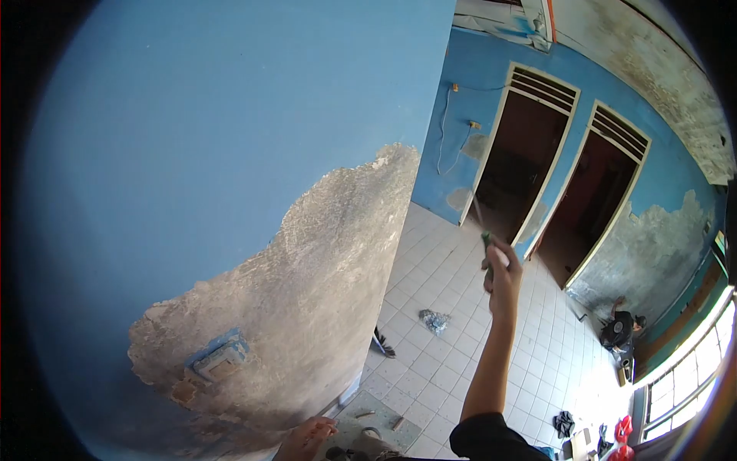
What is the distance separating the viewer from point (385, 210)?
0.48 meters

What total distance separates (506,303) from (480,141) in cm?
294.2

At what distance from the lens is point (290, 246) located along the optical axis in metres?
0.31

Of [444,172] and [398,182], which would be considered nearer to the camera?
[398,182]

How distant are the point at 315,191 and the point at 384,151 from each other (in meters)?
0.14

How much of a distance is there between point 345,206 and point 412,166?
18.6 cm

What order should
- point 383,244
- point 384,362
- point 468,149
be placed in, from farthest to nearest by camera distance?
point 468,149, point 384,362, point 383,244

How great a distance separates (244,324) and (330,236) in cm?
20.1

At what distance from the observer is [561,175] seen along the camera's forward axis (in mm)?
2112

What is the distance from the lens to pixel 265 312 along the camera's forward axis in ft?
1.09

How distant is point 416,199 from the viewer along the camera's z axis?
11.460 ft

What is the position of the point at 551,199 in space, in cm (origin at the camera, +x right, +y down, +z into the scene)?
(206.3, -41.3, 231.0)

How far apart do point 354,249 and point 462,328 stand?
6.351 ft

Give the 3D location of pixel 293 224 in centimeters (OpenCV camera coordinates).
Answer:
(-11.4, -1.2, 29.7)

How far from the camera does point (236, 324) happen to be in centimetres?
28.4

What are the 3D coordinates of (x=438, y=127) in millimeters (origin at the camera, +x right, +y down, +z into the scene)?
(780, -1421, 2896)

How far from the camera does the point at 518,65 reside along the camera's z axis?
1895mm

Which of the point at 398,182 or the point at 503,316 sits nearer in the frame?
the point at 503,316

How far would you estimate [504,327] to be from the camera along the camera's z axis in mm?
317

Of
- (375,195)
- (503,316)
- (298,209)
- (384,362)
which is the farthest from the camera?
(384,362)

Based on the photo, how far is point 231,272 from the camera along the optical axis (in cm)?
24.3

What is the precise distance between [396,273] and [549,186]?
2146 millimetres

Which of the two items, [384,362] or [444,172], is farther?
[444,172]
